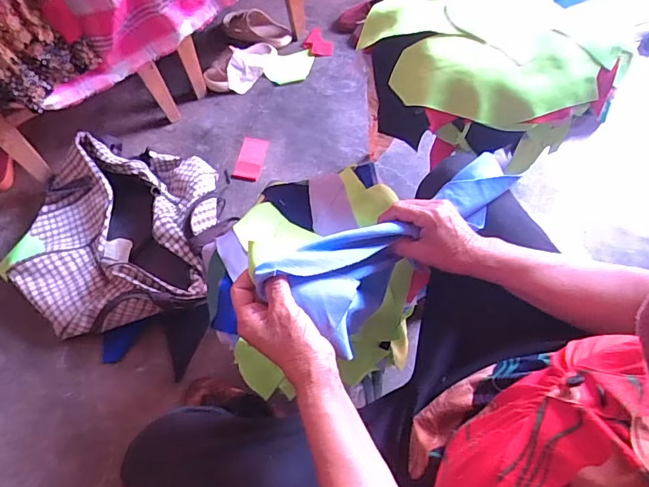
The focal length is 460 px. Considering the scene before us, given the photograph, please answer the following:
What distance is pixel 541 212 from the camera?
3.539 feet

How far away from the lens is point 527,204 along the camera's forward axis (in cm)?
108.9

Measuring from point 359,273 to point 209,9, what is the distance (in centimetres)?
79.6

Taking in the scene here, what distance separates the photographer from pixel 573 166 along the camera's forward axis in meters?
1.020

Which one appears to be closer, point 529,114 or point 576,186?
point 529,114

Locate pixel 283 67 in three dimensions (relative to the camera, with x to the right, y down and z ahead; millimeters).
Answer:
(-120, -513, 1345)

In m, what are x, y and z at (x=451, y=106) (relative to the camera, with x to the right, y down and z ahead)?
(0.177, -0.191, 0.646)

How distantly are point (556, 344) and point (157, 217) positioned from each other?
32.78 inches

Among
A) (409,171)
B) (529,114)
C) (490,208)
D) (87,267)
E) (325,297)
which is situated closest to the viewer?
(325,297)

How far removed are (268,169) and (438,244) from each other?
75.0 centimetres

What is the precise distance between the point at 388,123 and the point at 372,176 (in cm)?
10.6

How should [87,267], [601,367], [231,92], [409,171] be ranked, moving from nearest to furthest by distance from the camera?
[601,367] → [87,267] → [409,171] → [231,92]

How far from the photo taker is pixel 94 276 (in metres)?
1.006

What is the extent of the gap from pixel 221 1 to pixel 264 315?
84.8 centimetres

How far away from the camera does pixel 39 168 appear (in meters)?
1.112

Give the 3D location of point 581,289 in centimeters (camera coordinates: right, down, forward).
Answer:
(26.2, 4.7, 47.0)

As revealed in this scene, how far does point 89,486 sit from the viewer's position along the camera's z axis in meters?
0.856

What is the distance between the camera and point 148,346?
96.1 centimetres

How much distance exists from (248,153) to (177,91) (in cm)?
28.3

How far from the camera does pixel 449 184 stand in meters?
0.581

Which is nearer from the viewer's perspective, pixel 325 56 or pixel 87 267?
pixel 87 267

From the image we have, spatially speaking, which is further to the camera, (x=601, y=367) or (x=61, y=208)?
(x=61, y=208)

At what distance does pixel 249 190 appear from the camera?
1.153m
